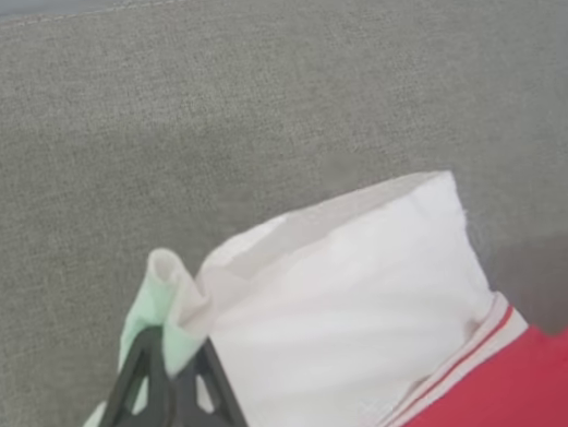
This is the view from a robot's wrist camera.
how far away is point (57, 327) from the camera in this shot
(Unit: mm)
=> 208
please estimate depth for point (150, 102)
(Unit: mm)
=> 248
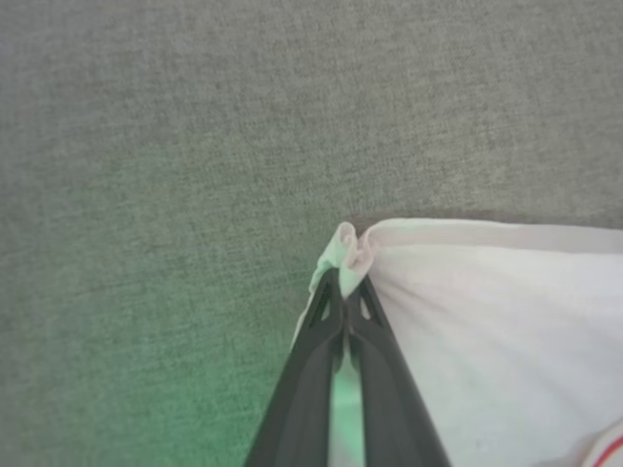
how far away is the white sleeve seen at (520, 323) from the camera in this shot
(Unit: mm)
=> 94
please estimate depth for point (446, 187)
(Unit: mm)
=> 99
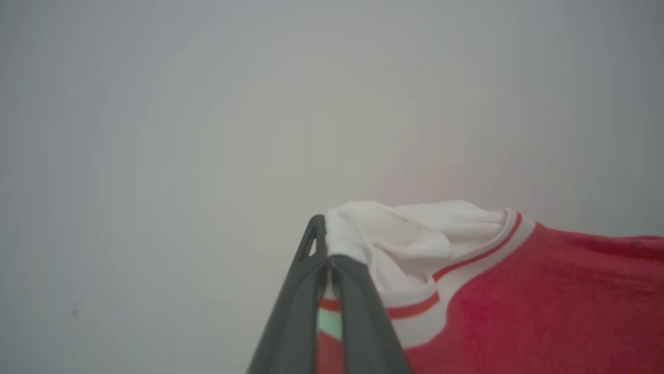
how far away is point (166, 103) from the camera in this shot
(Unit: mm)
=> 221
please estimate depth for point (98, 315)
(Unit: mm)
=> 202
